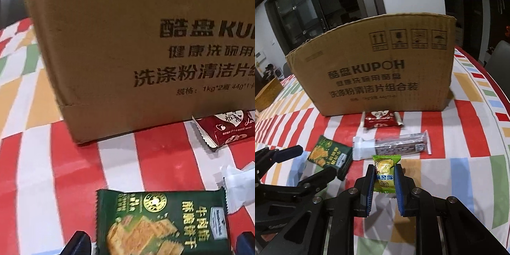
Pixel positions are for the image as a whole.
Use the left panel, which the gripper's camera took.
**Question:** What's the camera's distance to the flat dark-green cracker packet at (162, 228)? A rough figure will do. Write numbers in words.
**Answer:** one hundred fifteen millimetres

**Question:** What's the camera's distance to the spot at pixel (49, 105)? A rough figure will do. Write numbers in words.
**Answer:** two hundred seventeen millimetres

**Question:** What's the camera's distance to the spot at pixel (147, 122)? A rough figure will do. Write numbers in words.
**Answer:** one hundred seventy-two millimetres

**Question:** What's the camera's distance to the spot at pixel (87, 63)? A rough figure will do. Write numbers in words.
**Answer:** one hundred twenty-one millimetres

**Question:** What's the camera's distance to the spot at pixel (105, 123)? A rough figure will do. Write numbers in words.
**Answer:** one hundred sixty-two millimetres

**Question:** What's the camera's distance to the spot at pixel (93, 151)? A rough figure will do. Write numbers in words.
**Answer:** one hundred seventy-two millimetres

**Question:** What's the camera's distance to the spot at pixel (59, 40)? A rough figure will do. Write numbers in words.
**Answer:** one hundred six millimetres

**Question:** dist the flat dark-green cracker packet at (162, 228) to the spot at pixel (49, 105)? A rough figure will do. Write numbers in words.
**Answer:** one hundred sixty-six millimetres

